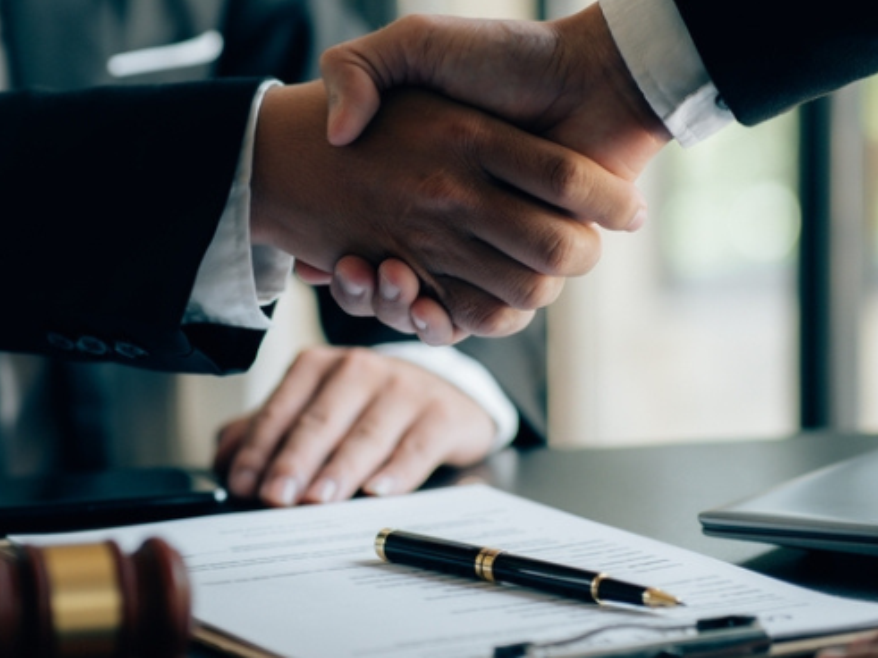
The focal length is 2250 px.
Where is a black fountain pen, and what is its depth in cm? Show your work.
Pixel: (512, 569)
Opposite edges: (372, 544), (680, 605)
Apparent span = √((680 - 372)² + (605 - 544)²) = 314 px
True span ≈ 12.8 cm
Depth = focal length × true span / apparent span = 2250 × 12.8 / 314 = 91.7 cm
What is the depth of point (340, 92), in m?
1.12
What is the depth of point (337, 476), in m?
1.10
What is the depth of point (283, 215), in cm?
114.3
